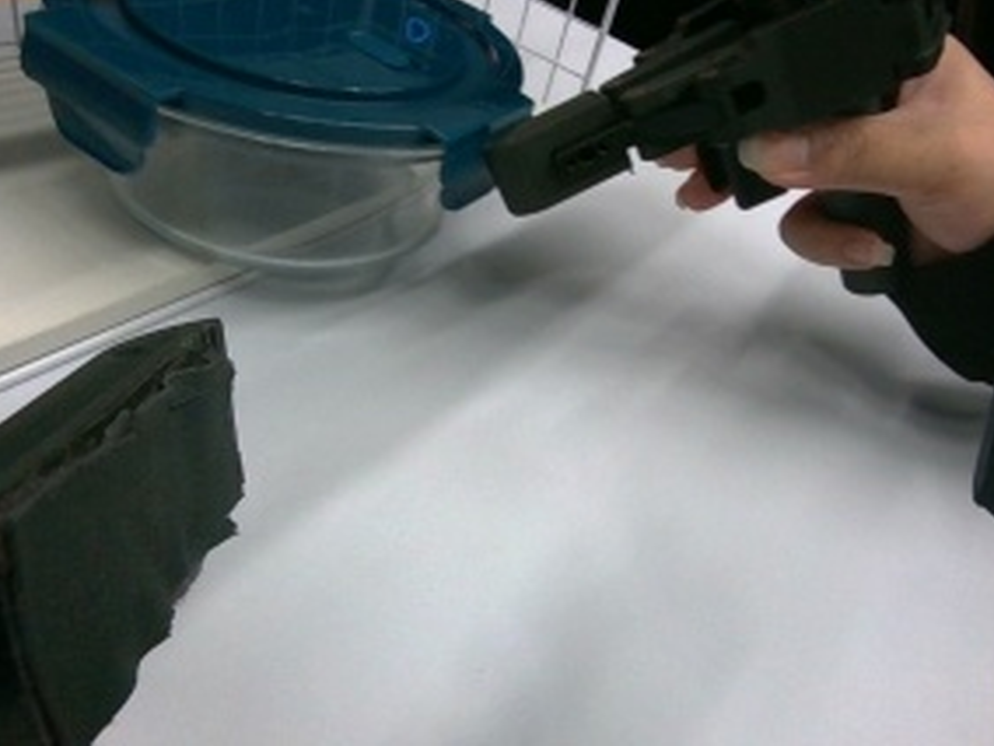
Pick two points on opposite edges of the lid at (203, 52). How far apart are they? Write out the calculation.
True size ≈ 14.9 cm
Edge pixels: (27, 34), (521, 86)
Size in the image = √((521 - 27)² + (86 - 34)²) = 497 px
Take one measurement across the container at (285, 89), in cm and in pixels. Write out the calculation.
True size ≈ 13.7 cm
Edge pixels: (26, 34), (484, 164)
Size in the image = √((484 - 26)² + (164 - 34)²) = 476 px
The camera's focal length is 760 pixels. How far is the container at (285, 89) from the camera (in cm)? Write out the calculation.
Distance from the camera = focal length × true size / size in the image = 760 × 13.7 / 476 = 21.9 cm
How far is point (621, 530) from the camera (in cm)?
23.1
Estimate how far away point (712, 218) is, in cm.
41.0
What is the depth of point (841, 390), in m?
0.32
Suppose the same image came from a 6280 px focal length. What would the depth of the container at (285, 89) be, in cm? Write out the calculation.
Distance from the camera = focal length × true size / size in the image = 6280 × 13.7 / 476 = 180.7 cm
